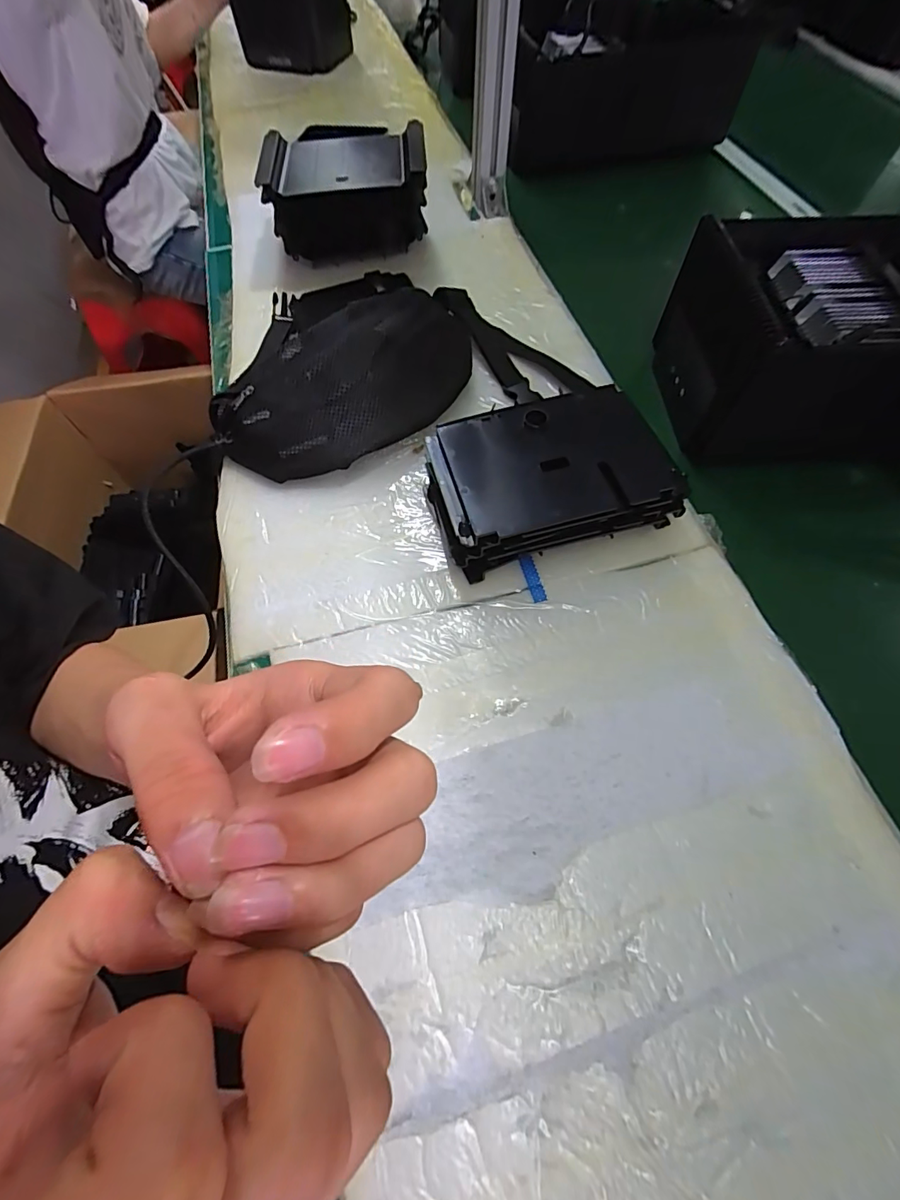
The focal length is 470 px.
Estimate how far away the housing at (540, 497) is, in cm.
40.9
